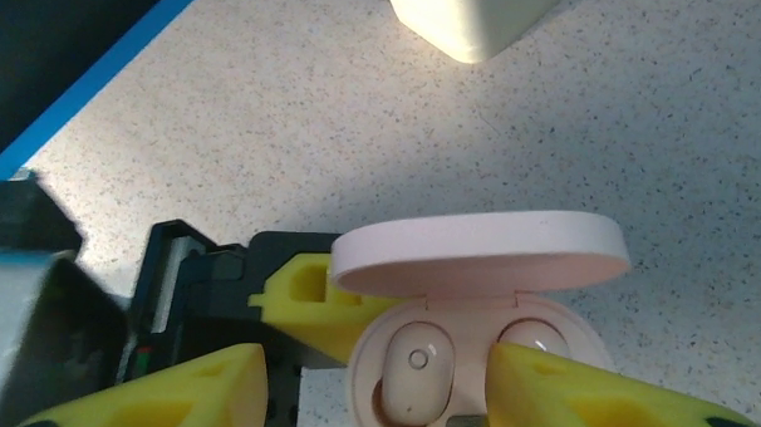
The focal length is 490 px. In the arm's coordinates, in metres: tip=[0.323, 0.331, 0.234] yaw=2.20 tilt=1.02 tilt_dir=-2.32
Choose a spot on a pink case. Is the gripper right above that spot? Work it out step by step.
Pink case: pixel (363, 374)
Where the gripper would land: (396, 381)
Gap right in the picture: about -0.009 m
Gap up in the picture: about 0.003 m
Picture right, in the arm's axes = (cos(yaw), sin(yaw)) = (cos(2.20), sin(2.20)) = (-0.589, 0.808)
Picture up, in the arm's axes = (-sin(yaw), cos(yaw)) = (-0.808, -0.589)
Move = gap right * picture right + gap up * picture up = -0.009 * (-0.589, 0.808) + 0.003 * (-0.808, -0.589) = (0.003, -0.009) m
Goal = tip + move = (0.323, 0.331) + (0.003, -0.009) = (0.326, 0.322) m
Distance to move = sqrt(0.003^2 + (-0.009)^2) = 0.009 m
Lined up (within 0.02 m)? 0.009 < 0.02, so yes
